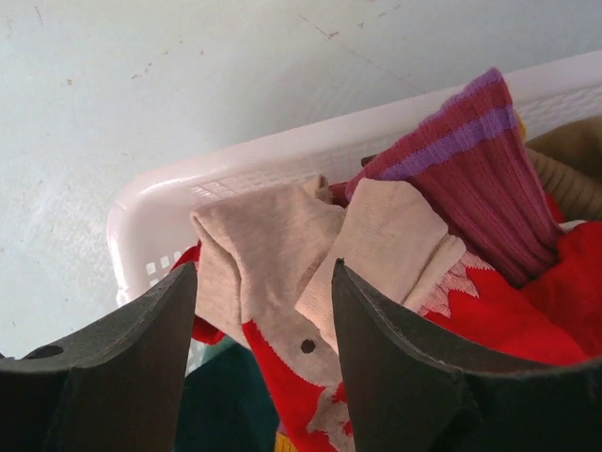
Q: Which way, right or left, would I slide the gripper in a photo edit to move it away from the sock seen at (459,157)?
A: left
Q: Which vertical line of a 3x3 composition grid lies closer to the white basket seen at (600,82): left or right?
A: right
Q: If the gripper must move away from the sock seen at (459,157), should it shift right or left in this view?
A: left
